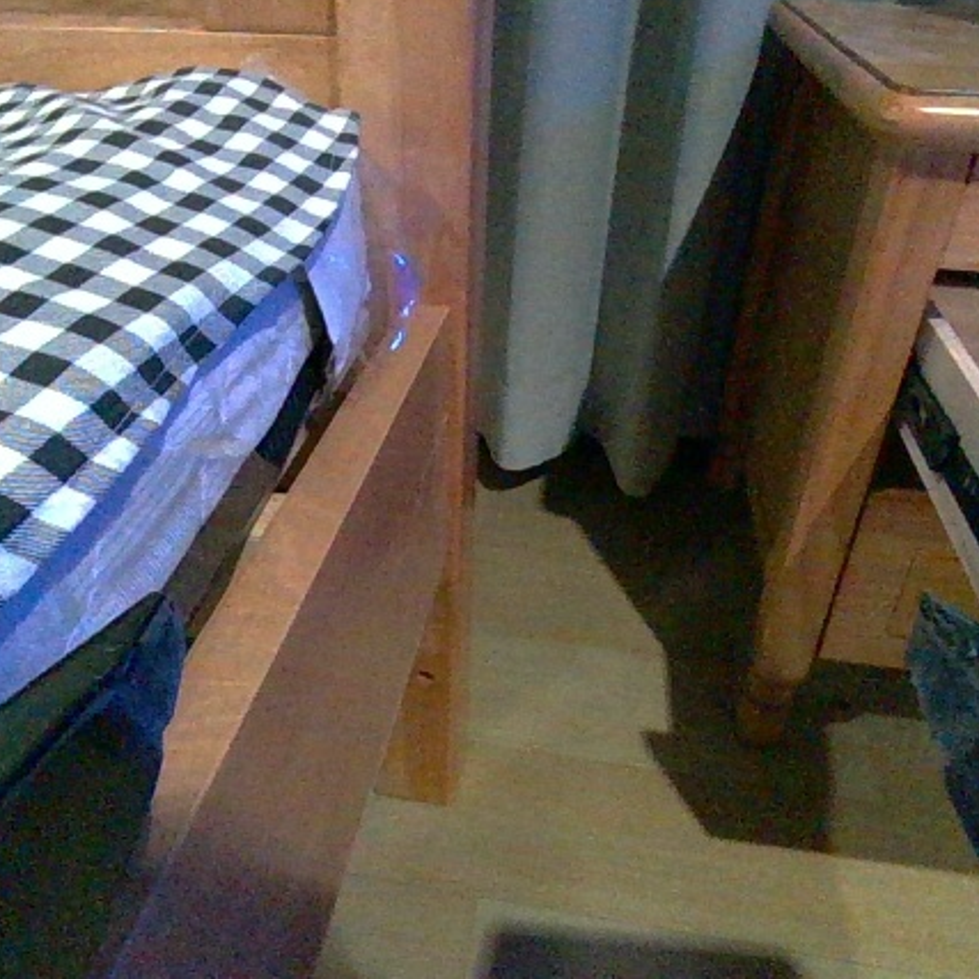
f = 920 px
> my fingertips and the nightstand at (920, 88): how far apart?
~44.3 centimeters.
